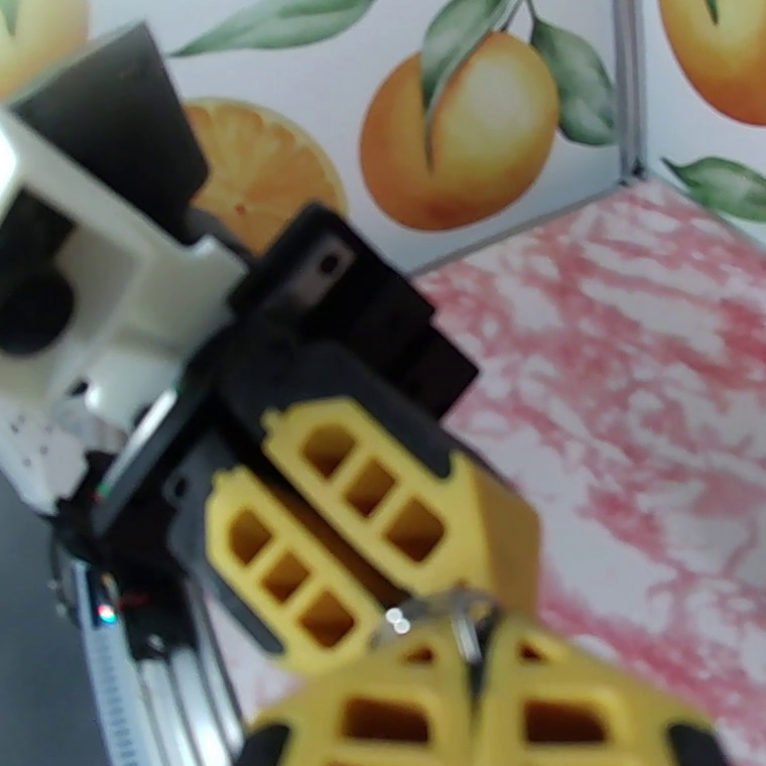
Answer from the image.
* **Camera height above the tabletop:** 48 centimeters
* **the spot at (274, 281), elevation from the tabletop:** 39 centimeters
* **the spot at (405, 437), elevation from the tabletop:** 39 centimeters
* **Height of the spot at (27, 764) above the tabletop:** 0 centimeters
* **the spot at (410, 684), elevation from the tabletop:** 41 centimeters
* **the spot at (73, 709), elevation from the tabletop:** 0 centimeters
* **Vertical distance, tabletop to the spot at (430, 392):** 35 centimeters
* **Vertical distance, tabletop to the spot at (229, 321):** 38 centimeters
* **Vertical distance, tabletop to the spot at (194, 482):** 38 centimeters
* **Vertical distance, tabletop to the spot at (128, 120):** 43 centimeters
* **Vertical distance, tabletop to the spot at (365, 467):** 38 centimeters
